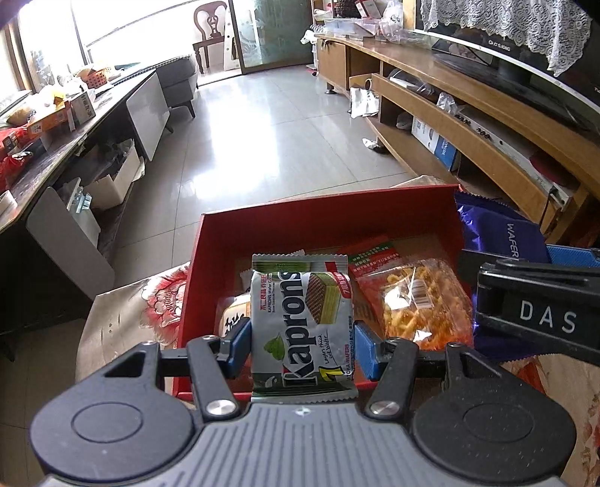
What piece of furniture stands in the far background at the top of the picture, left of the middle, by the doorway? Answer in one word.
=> Chair
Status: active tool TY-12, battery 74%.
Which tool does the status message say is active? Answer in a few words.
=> Tool TY-12
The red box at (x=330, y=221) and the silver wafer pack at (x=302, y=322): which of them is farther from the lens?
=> The red box sits farther back.
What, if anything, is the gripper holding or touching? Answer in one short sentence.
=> It is holding a silver and green snack packet with a wafer pictured on it.
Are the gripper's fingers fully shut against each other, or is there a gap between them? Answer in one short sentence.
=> The gripper is partly open, with a gap between its fingers.
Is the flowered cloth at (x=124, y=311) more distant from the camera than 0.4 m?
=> No
